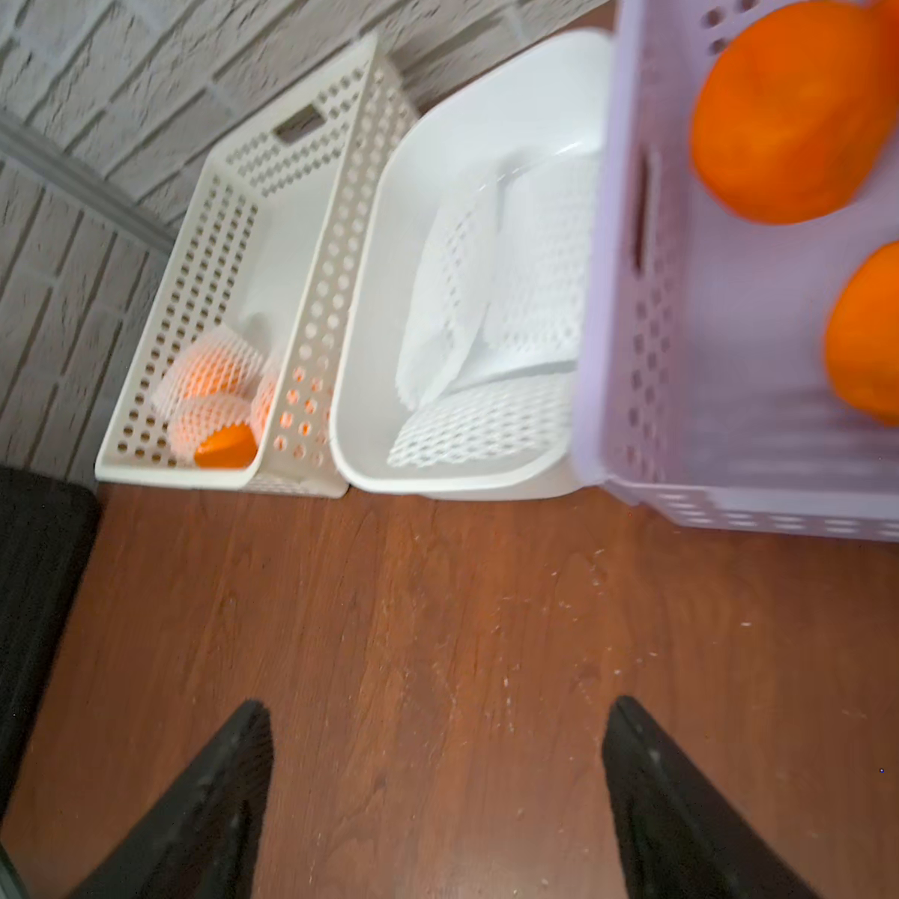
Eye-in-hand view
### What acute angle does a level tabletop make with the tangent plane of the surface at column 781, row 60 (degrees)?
13

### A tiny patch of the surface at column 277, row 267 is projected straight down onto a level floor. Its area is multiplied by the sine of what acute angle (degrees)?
88

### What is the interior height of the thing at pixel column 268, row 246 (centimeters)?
7.1

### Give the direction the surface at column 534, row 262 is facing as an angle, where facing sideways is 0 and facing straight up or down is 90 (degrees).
85

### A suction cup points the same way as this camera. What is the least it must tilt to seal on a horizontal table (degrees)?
41

